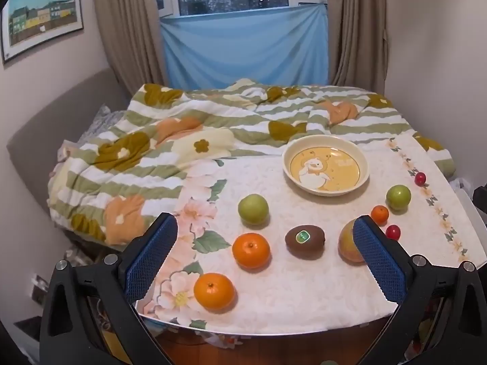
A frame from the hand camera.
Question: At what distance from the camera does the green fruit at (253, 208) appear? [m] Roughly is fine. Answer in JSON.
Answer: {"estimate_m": 0.35}

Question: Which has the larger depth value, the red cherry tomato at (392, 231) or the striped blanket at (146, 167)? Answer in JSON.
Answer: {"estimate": "striped blanket"}

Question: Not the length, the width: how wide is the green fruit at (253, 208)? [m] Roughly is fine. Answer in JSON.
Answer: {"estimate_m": 0.05}

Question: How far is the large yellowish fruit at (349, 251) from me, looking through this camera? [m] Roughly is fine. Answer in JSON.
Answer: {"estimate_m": 0.28}

